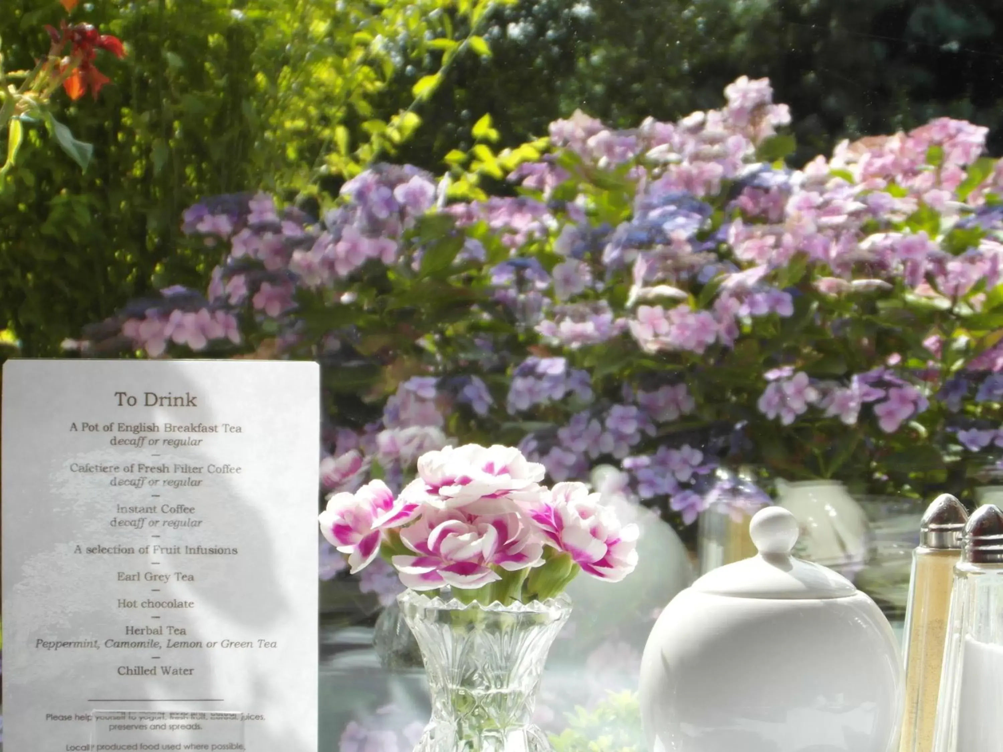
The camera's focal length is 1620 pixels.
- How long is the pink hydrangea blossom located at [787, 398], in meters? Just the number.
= 0.032
